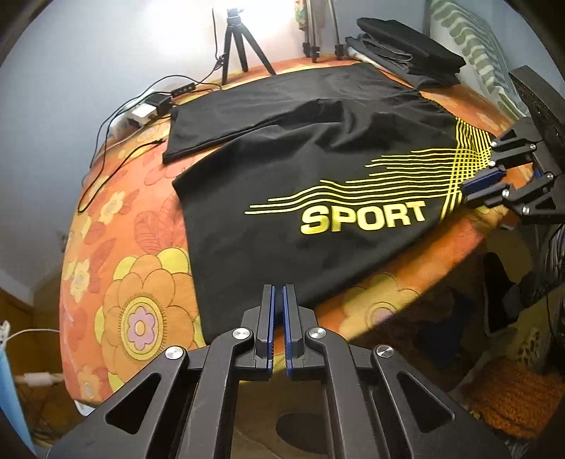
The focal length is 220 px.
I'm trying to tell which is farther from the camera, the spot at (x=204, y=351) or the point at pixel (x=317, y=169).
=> The point at pixel (x=317, y=169) is further.
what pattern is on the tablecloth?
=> large retro flowers
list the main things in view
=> table, dark garment, folded dark fabric, tripod legs, cables, gripper jaws
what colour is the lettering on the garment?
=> yellow
